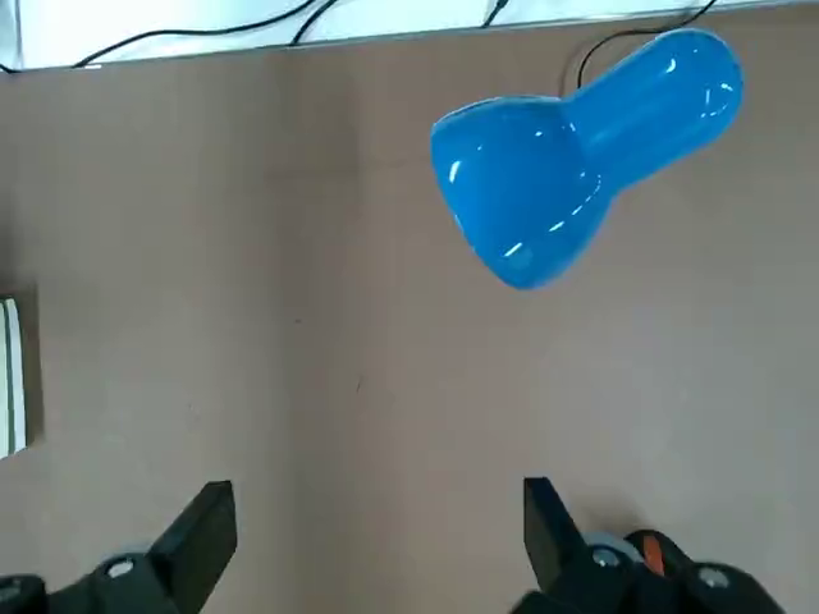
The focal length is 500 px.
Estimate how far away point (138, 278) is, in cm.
55.3
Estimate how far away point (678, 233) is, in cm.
55.1
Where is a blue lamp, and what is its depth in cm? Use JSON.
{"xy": [576, 154], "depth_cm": 23.1}
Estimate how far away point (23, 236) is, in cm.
55.1
